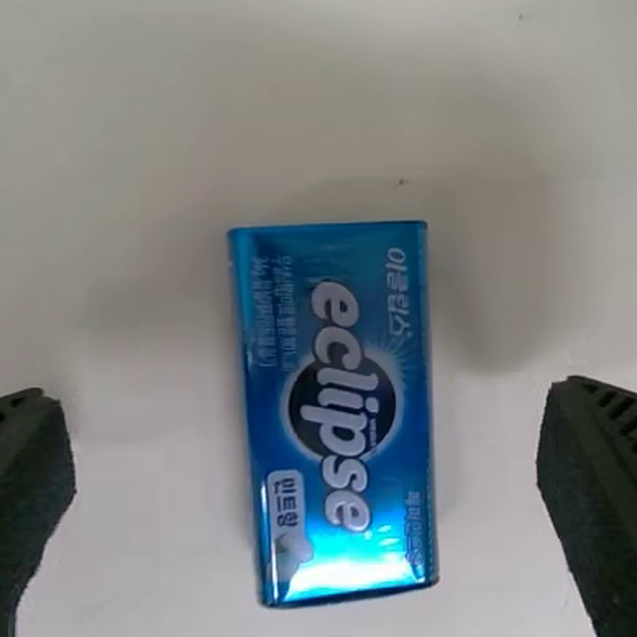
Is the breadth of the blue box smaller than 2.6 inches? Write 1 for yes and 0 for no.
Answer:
1
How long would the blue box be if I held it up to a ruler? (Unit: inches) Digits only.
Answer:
2.9
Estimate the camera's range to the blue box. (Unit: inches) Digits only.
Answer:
4.8
